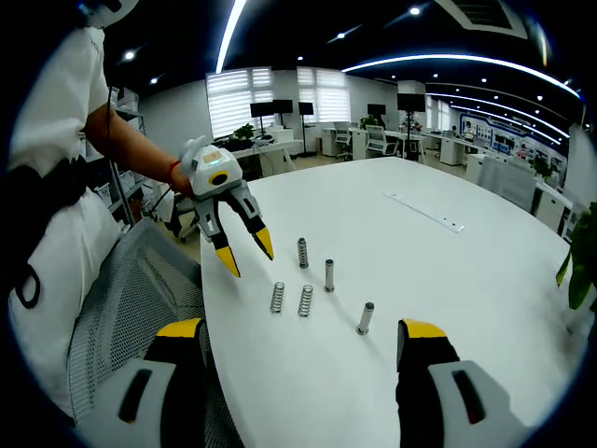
### Answer this for the image: the point at 146,217 closer to the camera than the point at 467,189? True or false?
true

### Answer this for the image: the point at 157,133 closer to the camera than the point at 231,362? True or false?
false

### Answer this for the image: the point at 402,303 closer to the camera than the point at 257,196? True or false?
true

### Could you estimate how far the point at 179,265 is from the camera? Roughly is fine. Say it as you would aloud.
thirty-four centimetres

### How far would I have to move to get from the point at 402,303 to the point at 179,265 in a straight line? Roughly is fine. Say it as you would aloud.
forty-one centimetres

### Could you work out the distance between the point at 257,196 and the point at 157,133? Roughly is fine. Say it as you would aloud.
four hundred fifty-six centimetres

### What is the distance between the point at 231,362 and the point at 146,217, measured point to point? Roughly is fine. Say it as you would aloud.
twenty-nine centimetres

